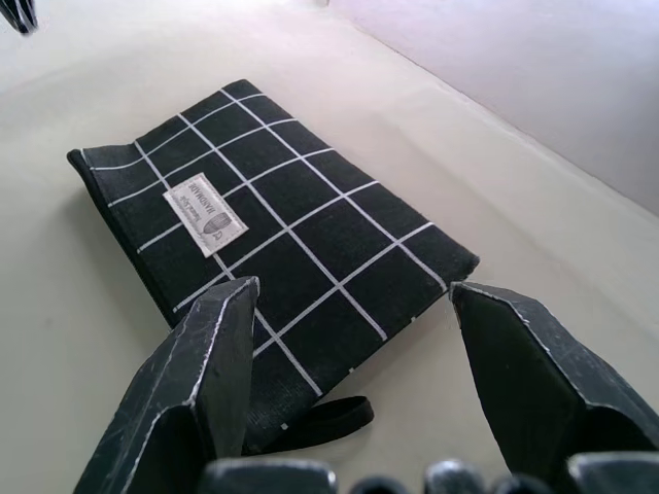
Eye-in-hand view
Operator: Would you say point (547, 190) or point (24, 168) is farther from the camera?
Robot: Point (24, 168).
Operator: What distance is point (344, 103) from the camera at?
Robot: 0.279 m.
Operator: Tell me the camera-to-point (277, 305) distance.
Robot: 0.182 m.
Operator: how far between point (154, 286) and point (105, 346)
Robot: 0.043 m.
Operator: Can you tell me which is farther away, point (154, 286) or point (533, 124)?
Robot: Point (533, 124).
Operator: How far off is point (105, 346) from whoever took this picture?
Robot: 0.205 m.
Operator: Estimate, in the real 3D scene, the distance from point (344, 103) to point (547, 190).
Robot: 0.140 m.
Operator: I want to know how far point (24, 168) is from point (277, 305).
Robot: 0.240 m.
